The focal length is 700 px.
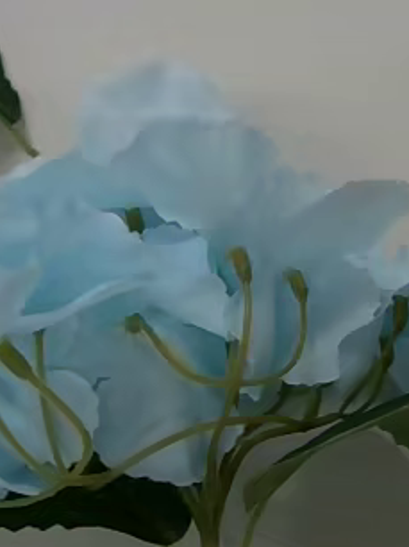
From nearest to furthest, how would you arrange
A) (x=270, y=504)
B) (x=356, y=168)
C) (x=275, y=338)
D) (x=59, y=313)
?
(x=59, y=313) < (x=275, y=338) < (x=270, y=504) < (x=356, y=168)

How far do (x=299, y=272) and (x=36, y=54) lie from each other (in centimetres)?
15.3

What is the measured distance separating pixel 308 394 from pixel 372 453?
39mm

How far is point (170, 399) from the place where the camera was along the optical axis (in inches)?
6.17

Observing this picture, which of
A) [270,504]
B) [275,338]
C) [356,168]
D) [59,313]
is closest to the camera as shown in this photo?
[59,313]

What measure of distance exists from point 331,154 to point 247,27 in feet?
0.20

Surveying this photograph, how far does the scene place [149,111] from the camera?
172mm

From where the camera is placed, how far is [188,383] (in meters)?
0.16

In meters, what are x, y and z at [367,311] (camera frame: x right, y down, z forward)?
(0.036, 0.009, 0.155)

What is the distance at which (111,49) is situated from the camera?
269mm

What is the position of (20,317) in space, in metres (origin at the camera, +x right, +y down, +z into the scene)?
(-0.035, 0.009, 0.138)

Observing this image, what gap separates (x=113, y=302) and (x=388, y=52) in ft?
0.54

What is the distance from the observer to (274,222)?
0.15m

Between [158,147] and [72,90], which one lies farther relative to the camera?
[72,90]

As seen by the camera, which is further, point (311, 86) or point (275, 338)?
point (311, 86)

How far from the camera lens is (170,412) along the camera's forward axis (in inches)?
6.16

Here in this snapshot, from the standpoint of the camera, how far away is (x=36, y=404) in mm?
148

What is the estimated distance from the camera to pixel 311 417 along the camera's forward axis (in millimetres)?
169

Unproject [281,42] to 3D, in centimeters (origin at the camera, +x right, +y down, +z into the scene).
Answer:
(2.9, -8.4, 26.7)

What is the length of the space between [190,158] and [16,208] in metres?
0.04

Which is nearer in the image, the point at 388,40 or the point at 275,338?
the point at 275,338

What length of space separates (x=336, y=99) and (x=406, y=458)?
5.11 inches

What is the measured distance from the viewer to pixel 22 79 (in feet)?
0.87
